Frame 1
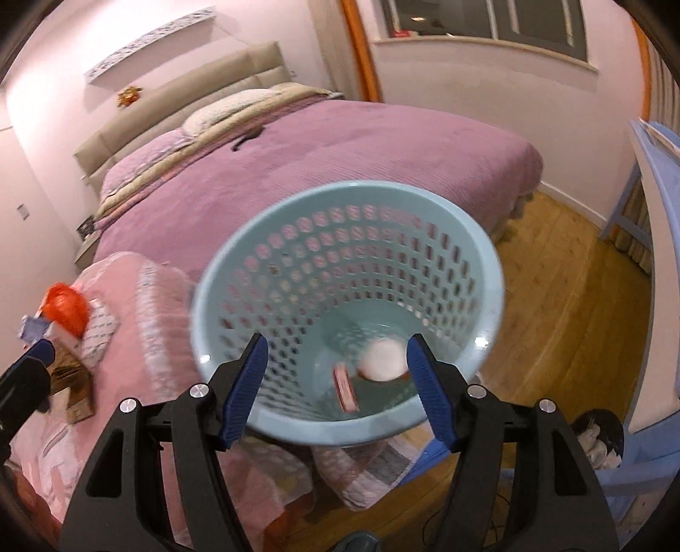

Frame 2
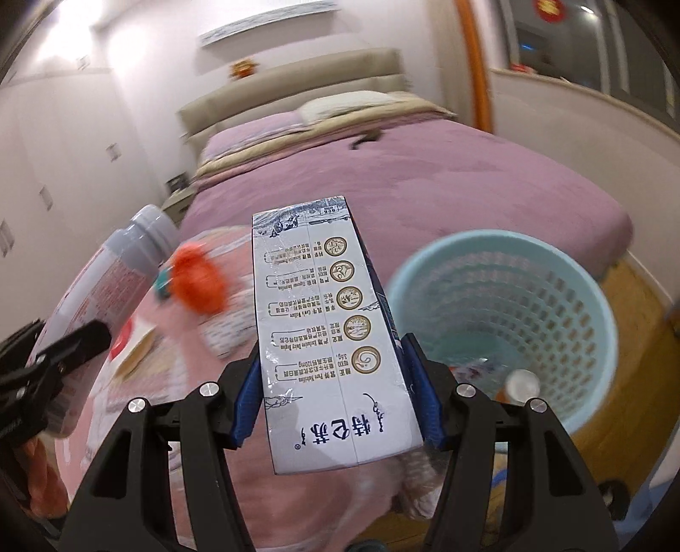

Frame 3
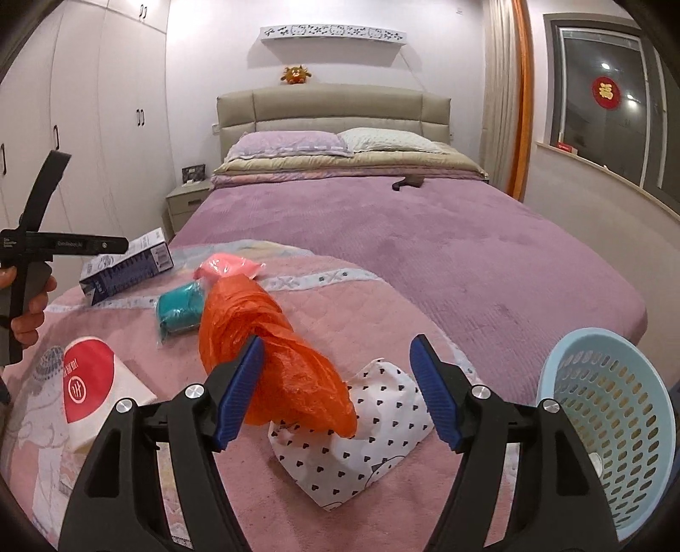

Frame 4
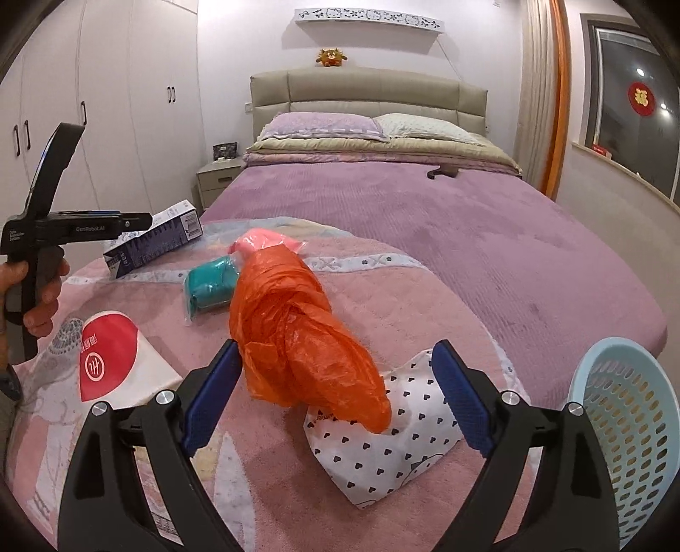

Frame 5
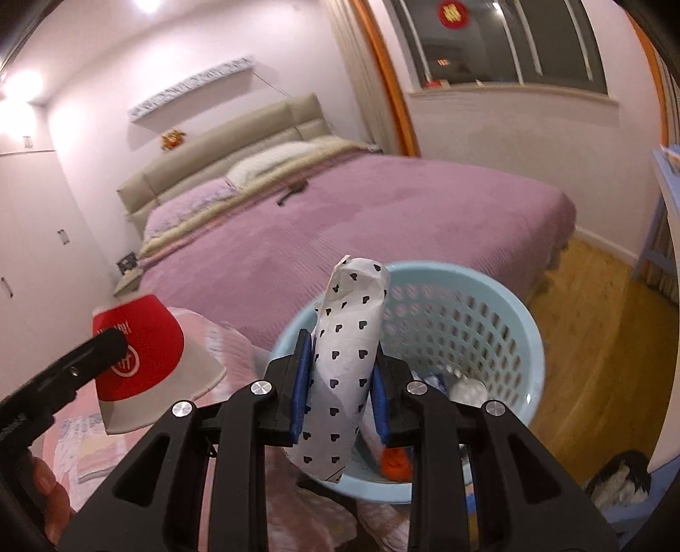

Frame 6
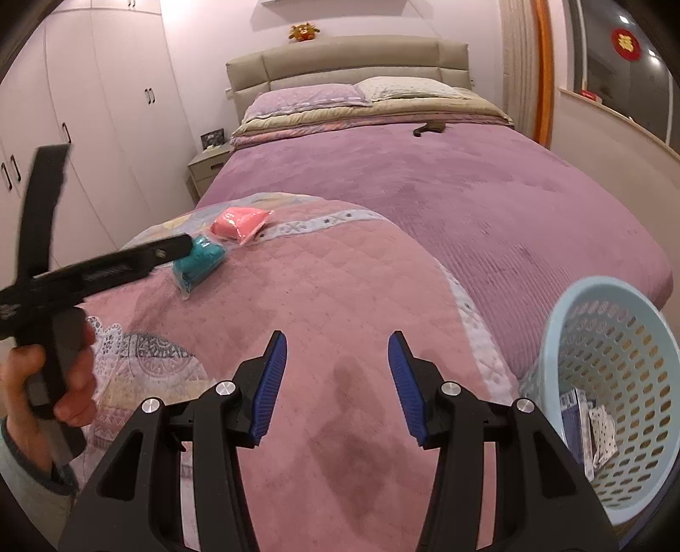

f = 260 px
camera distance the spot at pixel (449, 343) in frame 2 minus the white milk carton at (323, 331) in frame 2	30.2 cm
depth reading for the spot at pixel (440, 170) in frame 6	75.5 cm
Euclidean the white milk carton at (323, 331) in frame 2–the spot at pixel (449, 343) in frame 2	36.9 cm
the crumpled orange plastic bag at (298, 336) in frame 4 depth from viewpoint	11.3 cm
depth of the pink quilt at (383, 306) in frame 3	21.7 cm
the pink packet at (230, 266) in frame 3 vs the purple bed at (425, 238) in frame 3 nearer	the pink packet
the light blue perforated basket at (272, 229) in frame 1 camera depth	29.4 cm
